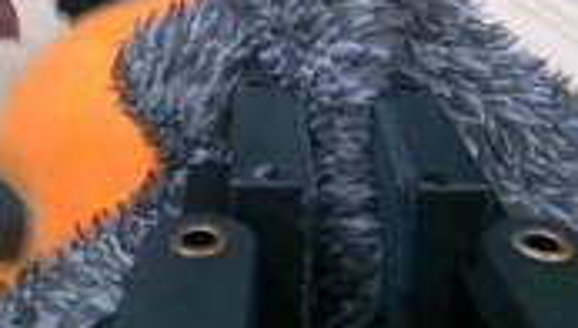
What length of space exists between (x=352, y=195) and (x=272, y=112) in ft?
0.05

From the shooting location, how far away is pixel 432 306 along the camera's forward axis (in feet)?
0.26

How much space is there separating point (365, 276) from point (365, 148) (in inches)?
0.62

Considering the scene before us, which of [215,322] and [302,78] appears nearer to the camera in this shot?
[215,322]

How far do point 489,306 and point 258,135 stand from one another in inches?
1.20

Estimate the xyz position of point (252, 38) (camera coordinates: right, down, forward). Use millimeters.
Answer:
(-5, -18, 104)

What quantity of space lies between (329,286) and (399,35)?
3.8 centimetres

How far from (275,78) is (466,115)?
29 mm

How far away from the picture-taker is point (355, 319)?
87 millimetres

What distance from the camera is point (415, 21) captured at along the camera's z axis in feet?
0.35

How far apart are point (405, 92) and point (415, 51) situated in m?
0.01

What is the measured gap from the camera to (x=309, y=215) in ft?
0.26

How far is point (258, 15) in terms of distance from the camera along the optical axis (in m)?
0.11

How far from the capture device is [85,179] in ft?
0.41

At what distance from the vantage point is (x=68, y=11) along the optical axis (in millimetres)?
193

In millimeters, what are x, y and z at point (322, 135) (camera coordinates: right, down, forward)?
(4, -4, 94)

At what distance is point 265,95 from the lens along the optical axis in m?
0.09

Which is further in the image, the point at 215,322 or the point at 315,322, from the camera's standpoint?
the point at 315,322

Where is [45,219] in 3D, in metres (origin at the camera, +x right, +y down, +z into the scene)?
(-0.045, 0.010, 0.134)

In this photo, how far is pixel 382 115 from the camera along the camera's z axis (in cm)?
9.0
